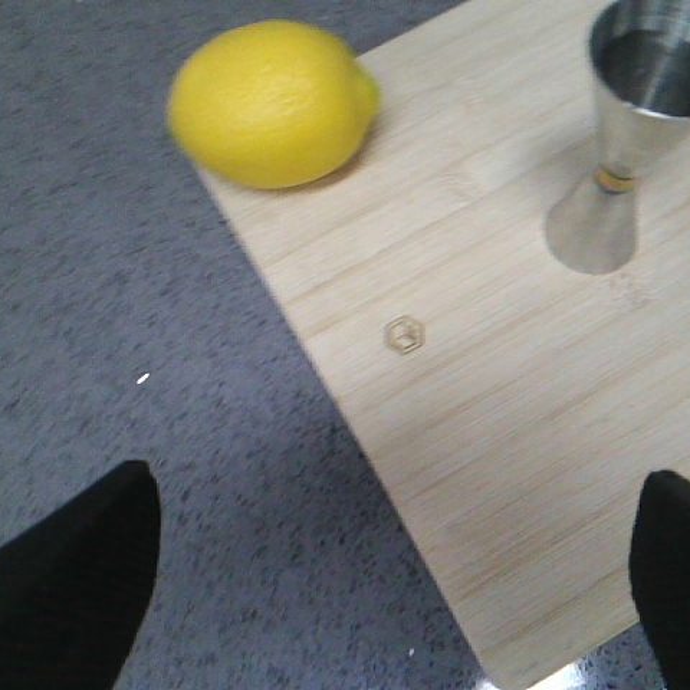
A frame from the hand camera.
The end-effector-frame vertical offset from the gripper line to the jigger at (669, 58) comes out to 2.7 inches up.
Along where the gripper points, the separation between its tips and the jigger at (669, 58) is 5.5 inches.
